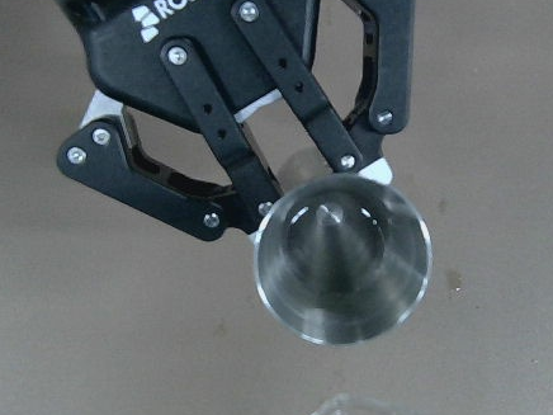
Less than 20 cm between the lens and point (x=278, y=298)? Answer yes or no. Answer: yes
Let me know the depth of point (x=360, y=400). (Unit: centimeters) Roughly is fine. Answer: 38
Please estimate how far point (x=278, y=298) lies from point (x=438, y=125). (Unit: centimeters) Roughly is fine. Answer: 28
Point (x=488, y=287) from point (x=509, y=331), distance? (Unit: centimeters) Roughly is fine. Answer: 3
Range to point (x=551, y=50)? (Unit: centimeters) Roughly is fine. Answer: 41
If I'm looking through this camera, how far away is point (x=0, y=174)? (Unit: centimeters) Roughly is fine. Answer: 39
How much distance separates the camera from point (x=509, y=331)? (Unit: centimeters) Roughly is fine. Answer: 39
